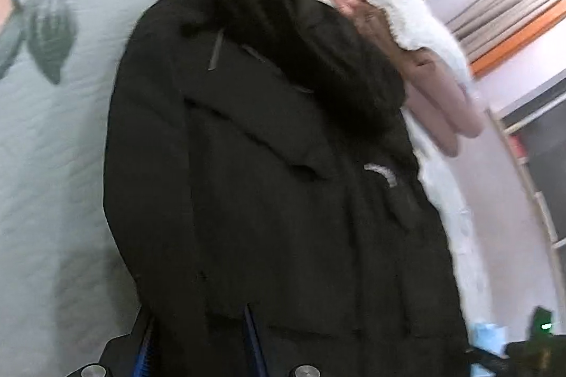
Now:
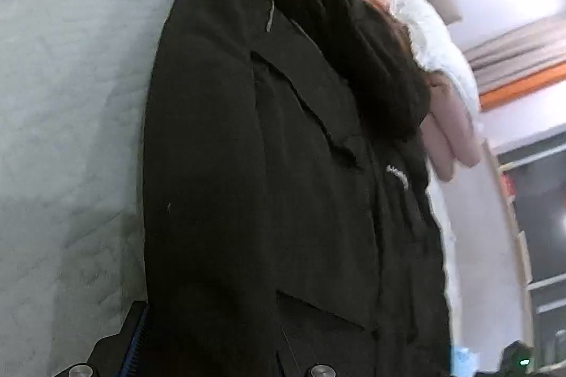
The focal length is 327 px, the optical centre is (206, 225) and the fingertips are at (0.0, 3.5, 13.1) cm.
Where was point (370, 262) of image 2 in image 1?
[342, 270]
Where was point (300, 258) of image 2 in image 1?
[252, 283]
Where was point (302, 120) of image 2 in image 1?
[250, 152]
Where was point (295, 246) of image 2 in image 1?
[245, 274]
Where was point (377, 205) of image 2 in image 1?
[350, 209]
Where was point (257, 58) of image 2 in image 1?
[197, 105]
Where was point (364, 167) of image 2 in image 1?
[331, 176]
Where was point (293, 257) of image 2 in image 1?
[244, 283]
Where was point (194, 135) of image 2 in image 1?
[130, 206]
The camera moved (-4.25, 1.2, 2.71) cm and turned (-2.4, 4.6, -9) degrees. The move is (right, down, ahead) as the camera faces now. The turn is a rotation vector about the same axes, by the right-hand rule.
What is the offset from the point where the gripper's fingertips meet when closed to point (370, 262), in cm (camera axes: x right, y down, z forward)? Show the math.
In image 1: (342, 270)
Lens distortion: too large to triangulate
Estimated depth ≈ 22.5 cm
Right of the camera ≈ 12.5 cm
Down from the camera ≈ 2.8 cm
From the fingertips = (right, down, depth) - fingertips = (12.5, 2.8, 22.5) - (0.0, 3.5, 13.1) = (12.5, -0.7, 9.4) cm
If I closed now, would that point be between the fingertips? no
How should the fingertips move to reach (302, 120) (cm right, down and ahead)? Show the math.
In image 1: (250, 152)
Lens distortion: too large to triangulate
Estimated depth ≈ 19.9 cm
Right of the camera ≈ 6.3 cm
Down from the camera ≈ -6.8 cm
From the fingertips = (right, down, depth) - fingertips = (6.3, -6.8, 19.9) - (0.0, 3.5, 13.1) = (6.3, -10.3, 6.8) cm
If I closed now, would that point be between the fingertips? no
